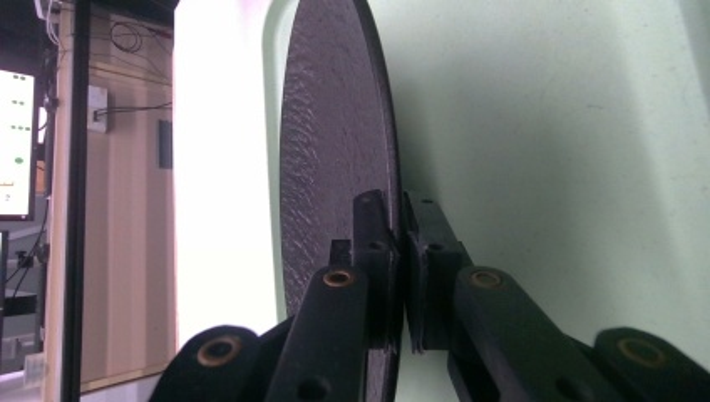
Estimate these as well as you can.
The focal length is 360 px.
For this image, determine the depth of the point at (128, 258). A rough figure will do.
About 137cm.
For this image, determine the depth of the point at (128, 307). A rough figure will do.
About 134cm.
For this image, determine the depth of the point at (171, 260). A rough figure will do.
About 146cm.
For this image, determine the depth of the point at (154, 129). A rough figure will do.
About 152cm.
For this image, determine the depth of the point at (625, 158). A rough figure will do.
About 13cm.
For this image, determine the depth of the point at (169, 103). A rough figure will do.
About 158cm.
